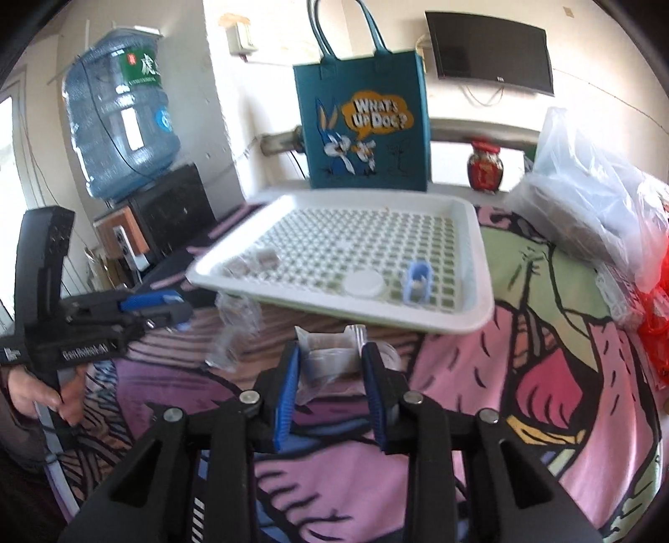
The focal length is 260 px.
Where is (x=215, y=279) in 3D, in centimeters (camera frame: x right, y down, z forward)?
(-11.9, -0.3, 24.6)

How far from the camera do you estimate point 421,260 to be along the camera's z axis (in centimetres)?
26.5

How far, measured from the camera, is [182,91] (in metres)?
0.428

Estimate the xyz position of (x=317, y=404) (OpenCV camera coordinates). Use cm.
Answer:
(-1.0, 8.7, 16.7)

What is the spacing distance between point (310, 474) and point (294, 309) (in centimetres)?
15.7

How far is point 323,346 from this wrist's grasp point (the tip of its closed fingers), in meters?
0.006

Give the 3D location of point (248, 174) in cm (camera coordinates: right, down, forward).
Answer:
(-21.2, -27.4, 58.9)

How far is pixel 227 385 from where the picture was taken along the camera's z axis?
18.7 centimetres

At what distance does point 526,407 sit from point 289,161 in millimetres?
819

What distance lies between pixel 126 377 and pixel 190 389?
0.328ft

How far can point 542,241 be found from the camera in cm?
27.0

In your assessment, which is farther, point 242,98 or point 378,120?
point 242,98

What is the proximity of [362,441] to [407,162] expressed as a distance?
0.468 metres

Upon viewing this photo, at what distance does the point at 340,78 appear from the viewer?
1.281 ft

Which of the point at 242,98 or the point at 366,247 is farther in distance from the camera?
the point at 242,98

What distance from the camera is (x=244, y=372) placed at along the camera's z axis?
0.197 m

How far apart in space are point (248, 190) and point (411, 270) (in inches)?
20.67

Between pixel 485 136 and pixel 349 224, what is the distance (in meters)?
0.390

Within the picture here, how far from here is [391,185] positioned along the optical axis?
1.582ft

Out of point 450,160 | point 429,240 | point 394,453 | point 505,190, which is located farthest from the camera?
point 450,160

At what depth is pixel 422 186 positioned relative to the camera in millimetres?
453

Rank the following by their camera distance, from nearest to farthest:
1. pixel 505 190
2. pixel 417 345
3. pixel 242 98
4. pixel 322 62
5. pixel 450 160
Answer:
1. pixel 417 345
2. pixel 322 62
3. pixel 505 190
4. pixel 242 98
5. pixel 450 160

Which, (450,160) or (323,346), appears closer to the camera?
(323,346)

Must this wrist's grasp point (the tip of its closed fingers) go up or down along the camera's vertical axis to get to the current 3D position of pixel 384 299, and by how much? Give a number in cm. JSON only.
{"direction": "up", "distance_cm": 2.1}

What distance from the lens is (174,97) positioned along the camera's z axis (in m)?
0.441

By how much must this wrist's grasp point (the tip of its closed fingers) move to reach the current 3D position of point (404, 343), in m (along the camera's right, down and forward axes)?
(0.058, 0.014, 0.069)

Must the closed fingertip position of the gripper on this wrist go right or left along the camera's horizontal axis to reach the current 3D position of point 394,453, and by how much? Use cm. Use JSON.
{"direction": "right", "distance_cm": 1.9}
